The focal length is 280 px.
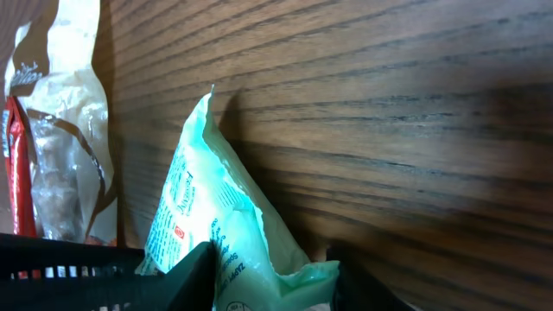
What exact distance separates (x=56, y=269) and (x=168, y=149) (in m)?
0.08

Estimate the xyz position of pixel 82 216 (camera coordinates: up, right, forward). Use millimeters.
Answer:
(-41, -127, 185)

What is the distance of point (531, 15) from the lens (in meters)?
0.06

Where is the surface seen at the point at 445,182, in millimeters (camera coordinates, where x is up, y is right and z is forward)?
(-8, 47, 77)

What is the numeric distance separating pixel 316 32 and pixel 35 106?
7.15 inches

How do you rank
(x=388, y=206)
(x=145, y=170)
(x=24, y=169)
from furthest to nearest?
(x=24, y=169), (x=145, y=170), (x=388, y=206)

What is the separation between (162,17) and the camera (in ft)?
0.44

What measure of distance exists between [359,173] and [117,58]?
0.491 ft

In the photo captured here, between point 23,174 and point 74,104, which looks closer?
point 74,104

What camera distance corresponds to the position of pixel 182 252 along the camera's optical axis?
0.11m

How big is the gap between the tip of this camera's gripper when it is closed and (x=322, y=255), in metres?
0.02

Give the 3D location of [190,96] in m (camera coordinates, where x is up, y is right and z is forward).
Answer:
(0.027, -0.039, 0.130)

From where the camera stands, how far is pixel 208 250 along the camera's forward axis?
8.5 centimetres

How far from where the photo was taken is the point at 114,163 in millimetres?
181

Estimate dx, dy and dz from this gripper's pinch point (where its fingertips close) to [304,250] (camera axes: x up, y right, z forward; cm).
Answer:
(-0.2, 1.2, 1.2)

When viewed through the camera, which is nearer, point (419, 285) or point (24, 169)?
point (419, 285)

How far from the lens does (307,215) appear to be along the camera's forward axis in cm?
10.4

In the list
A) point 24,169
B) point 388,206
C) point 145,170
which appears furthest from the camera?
point 24,169

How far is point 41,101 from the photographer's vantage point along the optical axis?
169 mm

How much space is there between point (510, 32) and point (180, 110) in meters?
0.12

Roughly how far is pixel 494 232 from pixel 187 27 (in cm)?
13.4

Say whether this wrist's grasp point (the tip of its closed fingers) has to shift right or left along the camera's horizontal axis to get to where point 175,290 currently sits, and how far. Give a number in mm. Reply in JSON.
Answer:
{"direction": "left", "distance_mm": 22}

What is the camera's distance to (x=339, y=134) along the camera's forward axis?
0.09 metres

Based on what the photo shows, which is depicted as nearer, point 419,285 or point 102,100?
point 419,285

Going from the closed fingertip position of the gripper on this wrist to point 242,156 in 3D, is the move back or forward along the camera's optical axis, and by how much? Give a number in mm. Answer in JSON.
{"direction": "forward", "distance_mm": 23}

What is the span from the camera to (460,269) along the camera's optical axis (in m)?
0.08

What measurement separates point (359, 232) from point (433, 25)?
0.07 m
